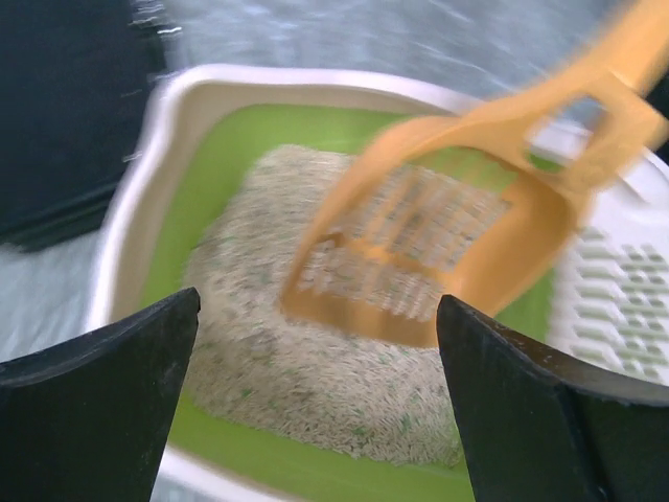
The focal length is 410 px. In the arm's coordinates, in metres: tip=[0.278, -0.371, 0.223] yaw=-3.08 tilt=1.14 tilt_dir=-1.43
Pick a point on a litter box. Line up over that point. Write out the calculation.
Litter box: pixel (220, 115)
Going straight down, the gripper lands at: (330, 310)
Gap right in the image ≈ -0.103 m
Gap up in the image ≈ 0.158 m
Image right, in the arm's axes = (cos(yaw), sin(yaw)) = (cos(-3.08), sin(-3.08)) = (-0.998, -0.062)
Image up, in the arm's axes = (-sin(yaw), cos(yaw)) = (0.062, -0.998)
Move = gap right × image right + gap up × image up = -0.103 × (-0.998, -0.062) + 0.158 × (0.062, -0.998) = (0.113, -0.151) m
New position = tip + move = (0.278, -0.371) + (0.113, -0.151) = (0.391, -0.522) m
Length of the move = √(0.113² + (-0.151)²) = 0.189 m
Lined up before moving (within 0.02 m)? 0.189 ≥ 0.02, so no
